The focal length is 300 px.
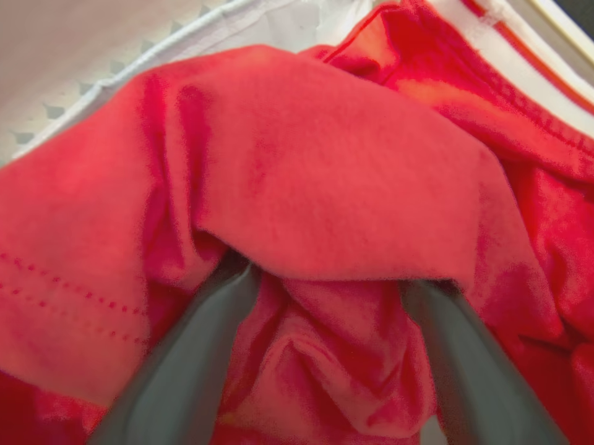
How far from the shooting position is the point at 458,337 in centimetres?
6.4

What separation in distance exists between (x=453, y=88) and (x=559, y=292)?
0.081 m

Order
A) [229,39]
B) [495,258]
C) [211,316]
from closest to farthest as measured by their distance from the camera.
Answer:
[211,316]
[495,258]
[229,39]

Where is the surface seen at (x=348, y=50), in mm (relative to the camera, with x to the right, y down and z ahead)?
(19, -62, 105)

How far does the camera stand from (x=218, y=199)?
78mm

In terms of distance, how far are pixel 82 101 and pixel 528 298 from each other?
0.163 metres

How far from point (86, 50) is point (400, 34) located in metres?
0.105

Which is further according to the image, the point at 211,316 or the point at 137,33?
the point at 137,33

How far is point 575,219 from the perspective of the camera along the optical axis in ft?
0.324

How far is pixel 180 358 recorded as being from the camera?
0.063 m

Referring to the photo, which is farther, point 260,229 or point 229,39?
point 229,39

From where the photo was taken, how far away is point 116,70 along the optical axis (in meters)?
0.104

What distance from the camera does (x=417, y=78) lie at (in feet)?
0.359

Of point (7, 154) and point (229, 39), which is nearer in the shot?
point (7, 154)

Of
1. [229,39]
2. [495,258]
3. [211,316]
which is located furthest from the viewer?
[229,39]

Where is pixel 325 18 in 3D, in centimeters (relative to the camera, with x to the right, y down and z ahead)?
(1.2, -9.0, 12.7)

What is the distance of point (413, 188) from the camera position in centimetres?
7.9

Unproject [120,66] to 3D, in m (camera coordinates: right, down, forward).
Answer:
(-0.060, -0.054, 0.104)

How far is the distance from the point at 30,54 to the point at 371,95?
0.097m

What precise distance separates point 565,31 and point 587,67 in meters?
0.015

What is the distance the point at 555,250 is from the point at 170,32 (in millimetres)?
157

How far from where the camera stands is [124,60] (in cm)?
10.4

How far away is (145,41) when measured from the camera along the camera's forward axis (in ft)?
0.342
